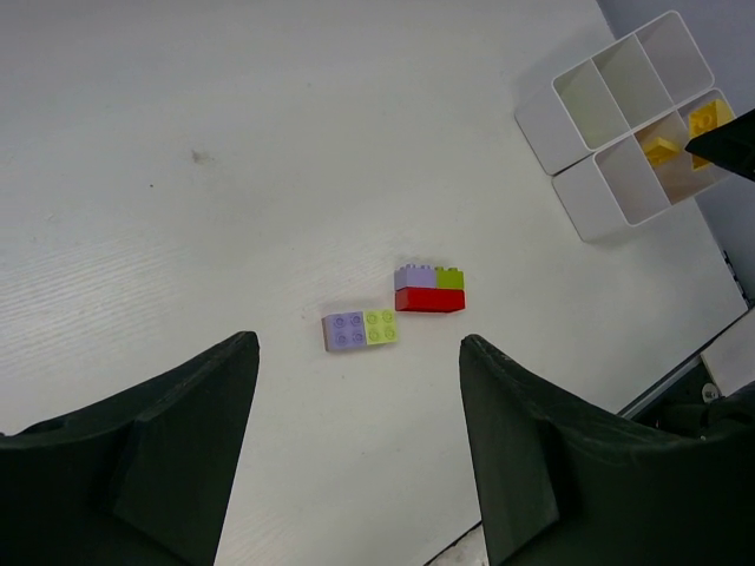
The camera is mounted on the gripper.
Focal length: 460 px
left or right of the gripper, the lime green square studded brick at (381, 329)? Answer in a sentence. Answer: To center on the lime green square studded brick at (381, 329), the arm must translate right.
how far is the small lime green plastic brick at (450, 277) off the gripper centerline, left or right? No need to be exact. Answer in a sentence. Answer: The lateral offset of the small lime green plastic brick at (450, 277) from the gripper fingertips is 8cm right.
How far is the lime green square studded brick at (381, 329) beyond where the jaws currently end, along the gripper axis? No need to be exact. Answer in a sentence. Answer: The approach depth from the fingertips to the lime green square studded brick at (381, 329) is about 16cm.
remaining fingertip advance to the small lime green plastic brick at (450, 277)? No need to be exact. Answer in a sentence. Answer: Along the tool axis, the small lime green plastic brick at (450, 277) sits beyond the tool tip by 22cm.
